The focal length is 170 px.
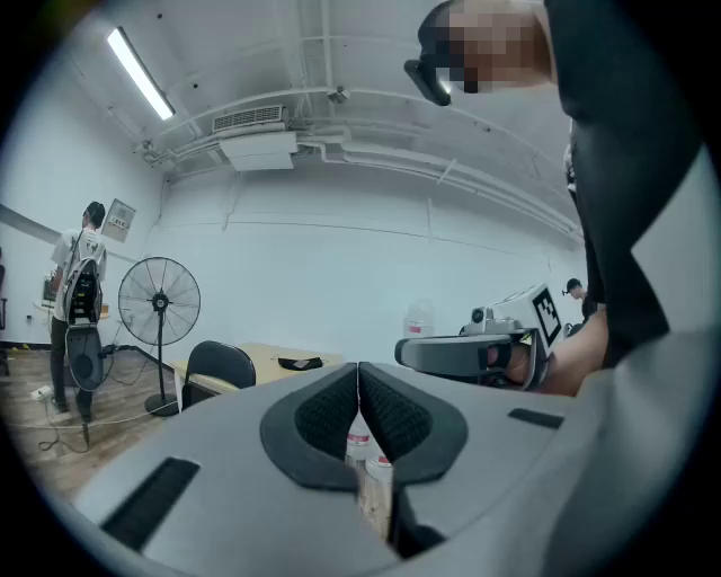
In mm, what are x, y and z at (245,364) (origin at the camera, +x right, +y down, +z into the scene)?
(-559, 393, 701)

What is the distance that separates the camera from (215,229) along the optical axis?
1.891 meters

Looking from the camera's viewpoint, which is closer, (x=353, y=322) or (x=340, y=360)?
(x=340, y=360)

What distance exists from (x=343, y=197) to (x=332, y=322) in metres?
1.560

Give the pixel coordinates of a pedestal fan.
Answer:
[159,303]

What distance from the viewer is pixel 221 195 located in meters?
1.968

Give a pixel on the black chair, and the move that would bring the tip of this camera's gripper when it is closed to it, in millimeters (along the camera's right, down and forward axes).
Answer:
[216,369], offset (-777, 404, 598)

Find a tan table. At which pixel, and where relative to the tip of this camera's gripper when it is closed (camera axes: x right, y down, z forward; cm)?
[261,369], offset (-67.1, 52.5, 89.6)

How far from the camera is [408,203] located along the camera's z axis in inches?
82.29

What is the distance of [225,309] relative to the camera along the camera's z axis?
1741mm

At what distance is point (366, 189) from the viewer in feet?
6.841

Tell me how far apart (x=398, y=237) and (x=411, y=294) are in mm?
714

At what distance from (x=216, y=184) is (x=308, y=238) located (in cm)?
195.7

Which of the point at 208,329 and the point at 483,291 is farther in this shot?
the point at 483,291

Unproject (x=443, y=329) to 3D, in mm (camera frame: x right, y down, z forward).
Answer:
(1006, 532, 1864)

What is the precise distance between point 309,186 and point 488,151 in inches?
107.57

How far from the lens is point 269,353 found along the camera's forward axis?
4.634ft

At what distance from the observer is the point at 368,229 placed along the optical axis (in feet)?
6.544

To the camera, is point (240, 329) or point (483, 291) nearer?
point (240, 329)

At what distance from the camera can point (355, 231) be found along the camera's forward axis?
1.980m
